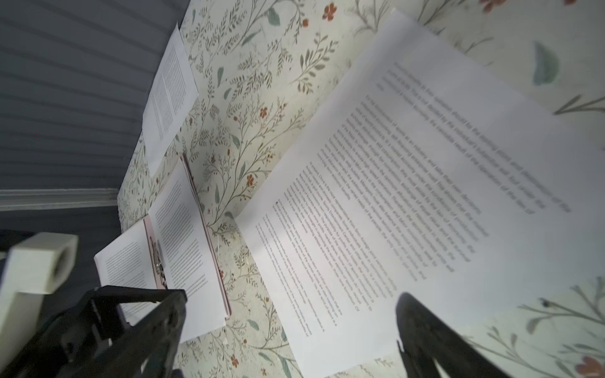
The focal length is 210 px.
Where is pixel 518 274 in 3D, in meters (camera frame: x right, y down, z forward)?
(0.144, 0.054, 0.135)

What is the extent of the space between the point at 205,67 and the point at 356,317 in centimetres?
43.0

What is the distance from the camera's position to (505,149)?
0.455 feet

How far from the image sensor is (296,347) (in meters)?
0.250

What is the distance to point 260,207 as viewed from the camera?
292 mm

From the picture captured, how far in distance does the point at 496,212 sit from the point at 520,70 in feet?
0.282

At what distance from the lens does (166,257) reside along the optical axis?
1.616 feet

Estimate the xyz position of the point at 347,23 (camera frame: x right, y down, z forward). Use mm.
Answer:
(55, -149, 210)

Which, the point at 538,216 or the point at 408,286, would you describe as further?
the point at 408,286

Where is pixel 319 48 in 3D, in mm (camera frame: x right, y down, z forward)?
(30, -139, 230)

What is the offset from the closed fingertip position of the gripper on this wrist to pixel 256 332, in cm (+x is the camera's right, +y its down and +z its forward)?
(-4.9, 14.4, 20.2)

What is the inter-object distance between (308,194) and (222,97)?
8.94 inches

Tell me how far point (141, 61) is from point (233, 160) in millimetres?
418

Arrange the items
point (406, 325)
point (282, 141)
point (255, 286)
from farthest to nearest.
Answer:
point (255, 286)
point (282, 141)
point (406, 325)

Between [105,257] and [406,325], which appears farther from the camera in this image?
[105,257]

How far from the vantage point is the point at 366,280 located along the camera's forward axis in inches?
7.77

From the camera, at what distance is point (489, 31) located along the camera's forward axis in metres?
0.144

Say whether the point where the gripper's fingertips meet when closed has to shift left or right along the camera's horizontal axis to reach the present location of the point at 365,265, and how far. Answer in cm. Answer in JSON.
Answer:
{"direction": "right", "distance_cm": 6.9}

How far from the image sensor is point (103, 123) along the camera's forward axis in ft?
1.988

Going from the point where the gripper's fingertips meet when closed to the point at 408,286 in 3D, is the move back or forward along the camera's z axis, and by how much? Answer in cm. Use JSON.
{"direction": "forward", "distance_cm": 8.1}

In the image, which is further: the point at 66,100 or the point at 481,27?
the point at 66,100

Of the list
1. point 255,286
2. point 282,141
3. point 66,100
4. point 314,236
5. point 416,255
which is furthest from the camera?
point 66,100

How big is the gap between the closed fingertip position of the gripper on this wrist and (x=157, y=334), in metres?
0.050

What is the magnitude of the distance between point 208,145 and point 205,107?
6.6 centimetres

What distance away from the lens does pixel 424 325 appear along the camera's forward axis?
0.078m

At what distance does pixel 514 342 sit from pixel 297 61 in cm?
29.2

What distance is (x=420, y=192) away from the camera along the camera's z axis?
170mm
